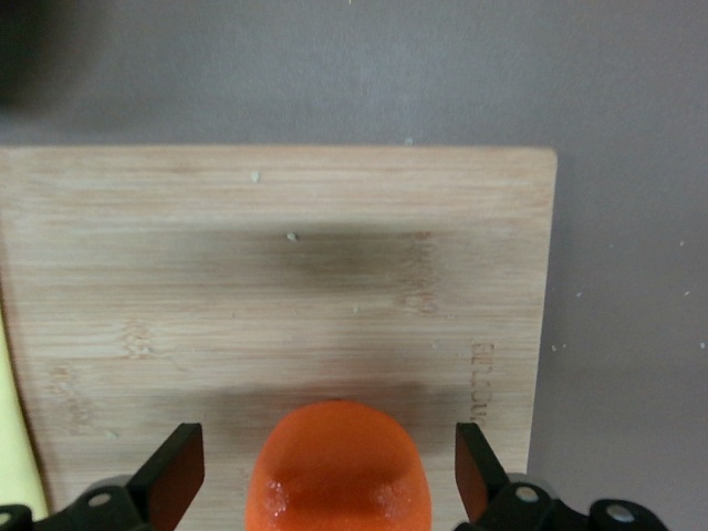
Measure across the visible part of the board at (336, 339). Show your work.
Physical span ≈ 23.1 cm
Endpoints: (10, 339), (539, 339)
Apparent span = 539 − 10 = 529 px
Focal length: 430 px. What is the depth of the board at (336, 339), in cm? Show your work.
Depth = focal length × physical span ÷ apparent span = 430 × 23.1 ÷ 529 = 18.8 cm
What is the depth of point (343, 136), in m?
0.184
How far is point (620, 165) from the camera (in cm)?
19.0
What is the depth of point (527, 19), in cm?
17.6
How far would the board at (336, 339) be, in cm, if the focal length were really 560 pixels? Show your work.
Depth = focal length × physical span ÷ apparent span = 560 × 23.1 ÷ 529 = 24.5 cm
